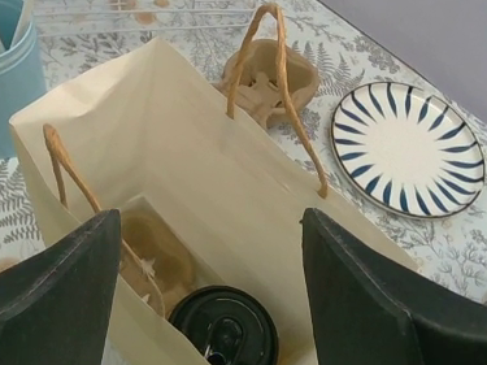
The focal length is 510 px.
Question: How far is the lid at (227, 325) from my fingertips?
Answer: 27.3 cm

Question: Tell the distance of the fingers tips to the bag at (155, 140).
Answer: 26.1 cm

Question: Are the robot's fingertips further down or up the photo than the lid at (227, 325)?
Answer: up

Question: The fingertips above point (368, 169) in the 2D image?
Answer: no

